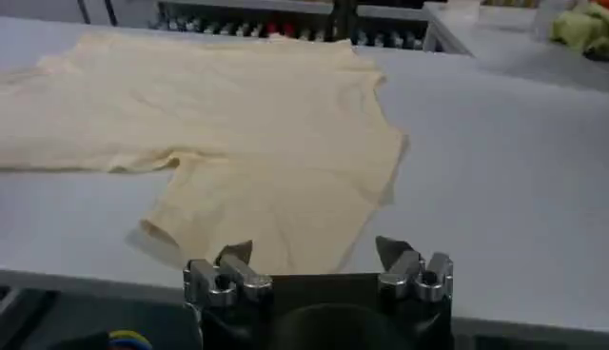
range delta the spot at pixel (581, 179) minus the spot at pixel (76, 281) (cm): 12.3
camera depth of the spot at pixel (278, 129) (cm): 40.3
camera range to the spot at pixel (521, 293) (cm): 24.4
spatial distance the spot at pixel (83, 223) to the spot at pixel (581, 179) (cm): 52.3
depth reading for the spot at pixel (83, 223) (cm): 27.3
the spot at pixel (41, 44) distance to camera (cm): 58.4
sensor-to-spot at pixel (138, 120) distance (cm): 40.1
